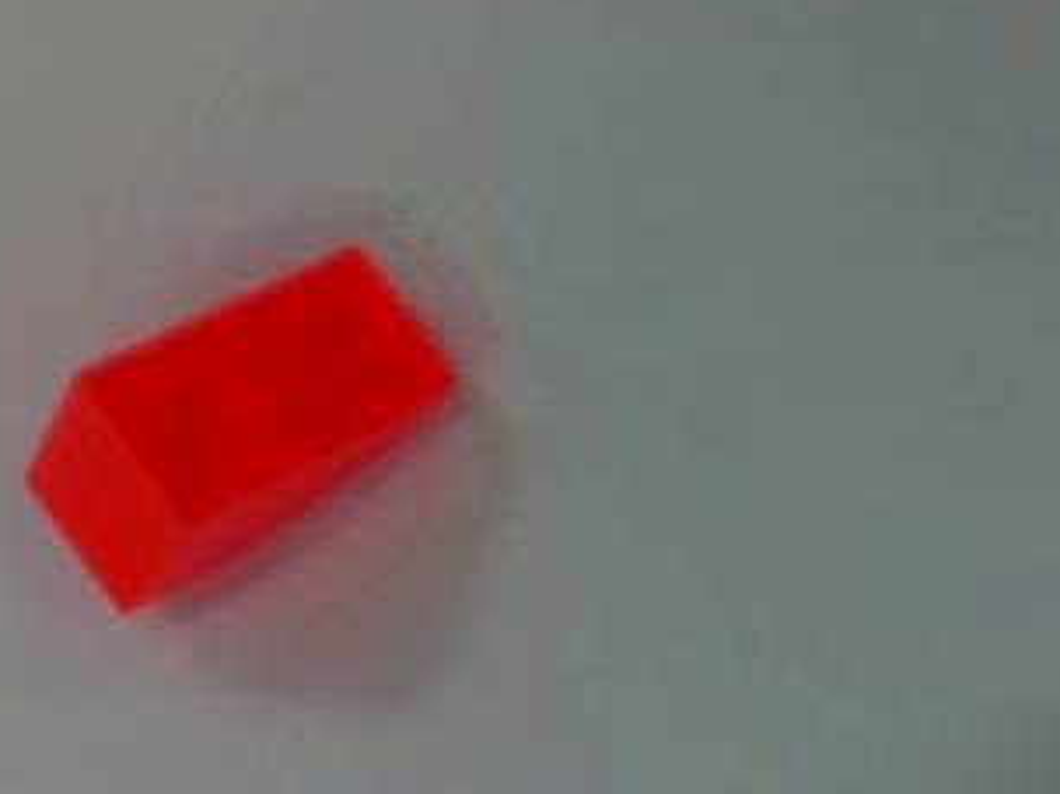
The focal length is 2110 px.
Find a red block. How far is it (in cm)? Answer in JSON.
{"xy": [190, 442], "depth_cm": 17.4}
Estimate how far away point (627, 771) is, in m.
0.191
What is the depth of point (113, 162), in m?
0.197
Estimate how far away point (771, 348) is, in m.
0.195
